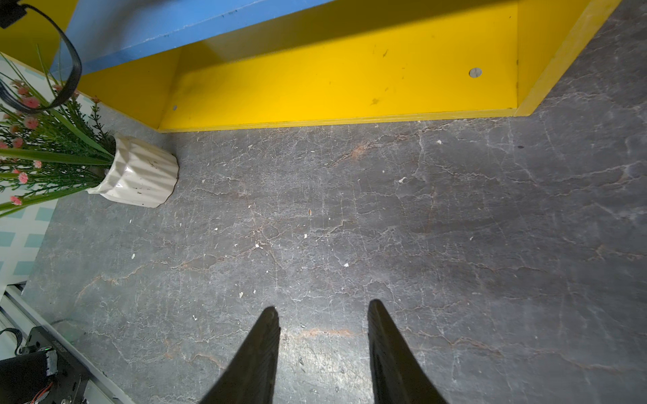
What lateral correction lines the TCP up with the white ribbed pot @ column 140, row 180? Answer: left by 0.247 metres
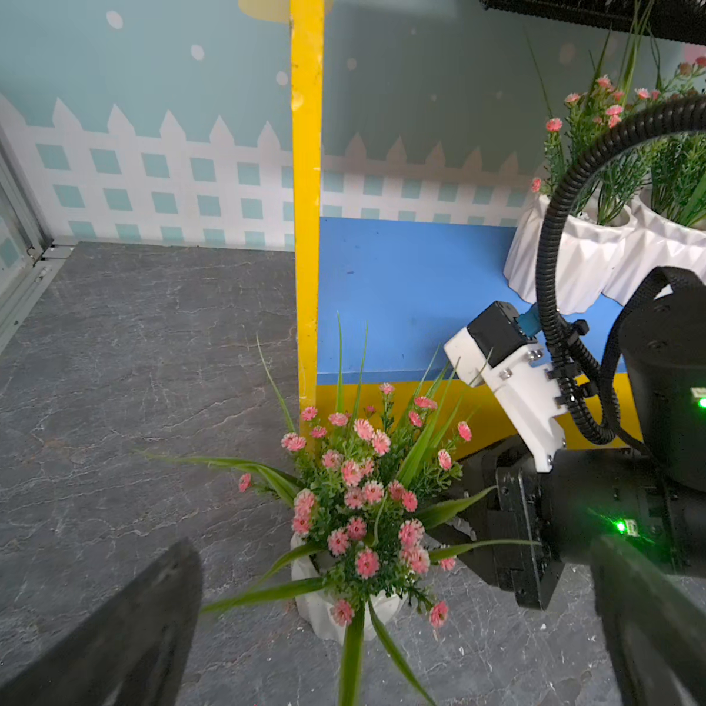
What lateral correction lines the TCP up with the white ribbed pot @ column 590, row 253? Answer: right by 0.158 metres
